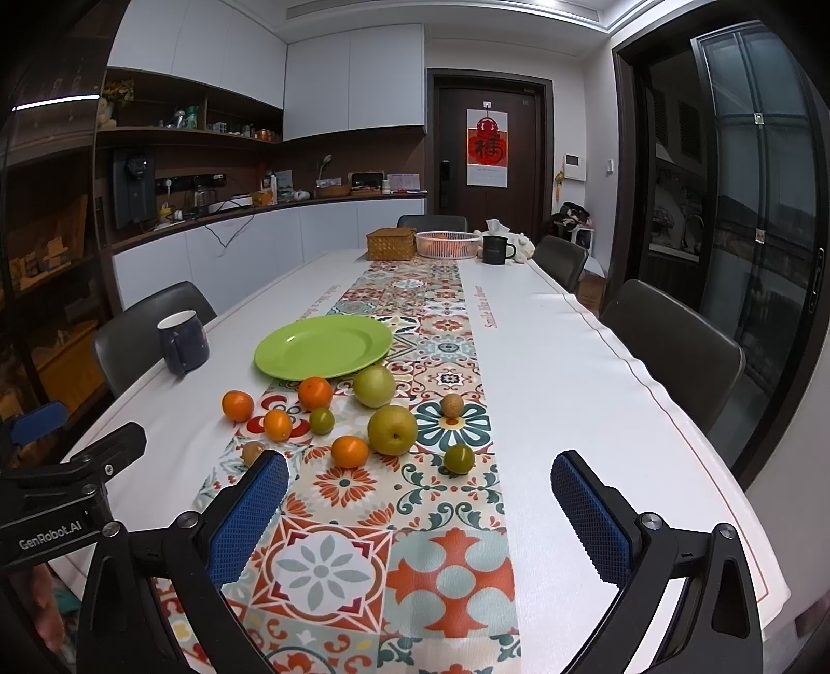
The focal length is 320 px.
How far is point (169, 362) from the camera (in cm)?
40.3
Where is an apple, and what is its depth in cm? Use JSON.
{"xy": [393, 426], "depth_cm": 28.7}
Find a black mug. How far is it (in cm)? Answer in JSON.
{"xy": [185, 349], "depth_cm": 42.4}
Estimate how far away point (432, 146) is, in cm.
204.3
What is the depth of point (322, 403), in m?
0.35
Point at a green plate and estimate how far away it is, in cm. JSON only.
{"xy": [335, 345], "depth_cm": 51.1}
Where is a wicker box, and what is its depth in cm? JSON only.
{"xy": [390, 242], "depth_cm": 108.1}
